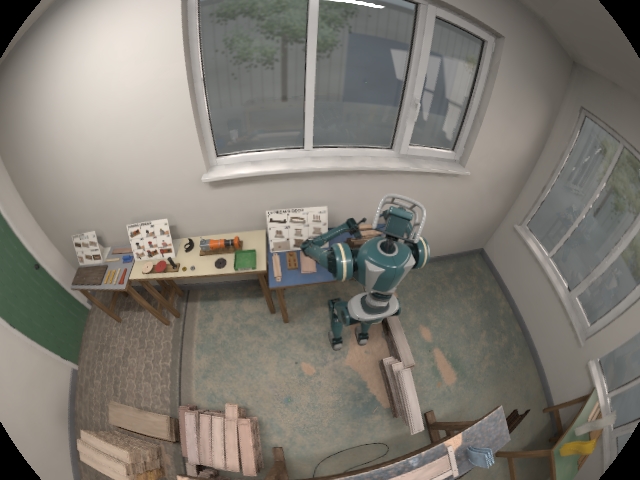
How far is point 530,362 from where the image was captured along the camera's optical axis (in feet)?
4.95

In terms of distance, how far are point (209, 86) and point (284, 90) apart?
0.97m

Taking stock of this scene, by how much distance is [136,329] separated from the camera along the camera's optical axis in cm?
168.2

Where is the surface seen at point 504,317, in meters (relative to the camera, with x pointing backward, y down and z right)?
(-1.965, 0.965, 2.297)

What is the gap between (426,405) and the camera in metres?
1.42

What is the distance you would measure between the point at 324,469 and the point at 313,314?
57.52 inches

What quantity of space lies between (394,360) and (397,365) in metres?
0.10

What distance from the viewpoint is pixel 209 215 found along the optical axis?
146.8cm

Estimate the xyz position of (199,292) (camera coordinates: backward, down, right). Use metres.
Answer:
(-2.095, 0.564, -1.294)

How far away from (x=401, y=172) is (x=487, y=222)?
1.62m

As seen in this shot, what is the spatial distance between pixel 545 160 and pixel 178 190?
344.2 centimetres

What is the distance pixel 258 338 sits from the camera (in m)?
1.84

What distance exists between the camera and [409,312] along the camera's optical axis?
207.3cm

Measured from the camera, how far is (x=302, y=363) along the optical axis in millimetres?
1711

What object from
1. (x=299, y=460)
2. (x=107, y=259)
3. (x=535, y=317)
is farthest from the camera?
(x=535, y=317)

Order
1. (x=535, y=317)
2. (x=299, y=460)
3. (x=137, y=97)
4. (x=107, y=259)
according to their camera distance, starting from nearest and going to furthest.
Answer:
(x=137, y=97)
(x=299, y=460)
(x=107, y=259)
(x=535, y=317)

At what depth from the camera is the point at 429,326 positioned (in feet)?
6.43

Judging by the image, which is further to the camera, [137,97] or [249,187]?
[249,187]

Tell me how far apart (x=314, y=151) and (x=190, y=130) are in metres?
0.78

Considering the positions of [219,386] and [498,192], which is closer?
[219,386]

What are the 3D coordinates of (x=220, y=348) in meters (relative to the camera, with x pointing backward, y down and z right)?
(-1.728, 0.997, -0.914)

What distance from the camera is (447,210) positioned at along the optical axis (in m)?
1.87

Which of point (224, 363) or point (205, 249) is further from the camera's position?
point (224, 363)
